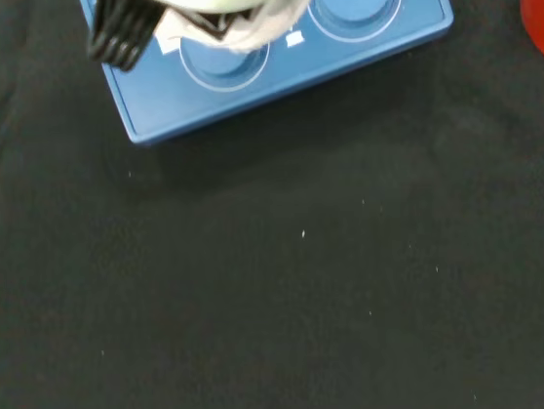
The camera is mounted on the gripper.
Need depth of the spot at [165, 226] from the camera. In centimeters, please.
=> 31.9 centimeters.
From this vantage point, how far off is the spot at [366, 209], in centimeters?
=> 29.7 centimeters.
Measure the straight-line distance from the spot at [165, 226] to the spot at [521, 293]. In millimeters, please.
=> 179 millimeters.
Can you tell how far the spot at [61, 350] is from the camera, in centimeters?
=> 31.1 centimeters.
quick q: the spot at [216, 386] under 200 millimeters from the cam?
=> No.
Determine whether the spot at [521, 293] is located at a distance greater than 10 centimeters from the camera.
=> Yes.
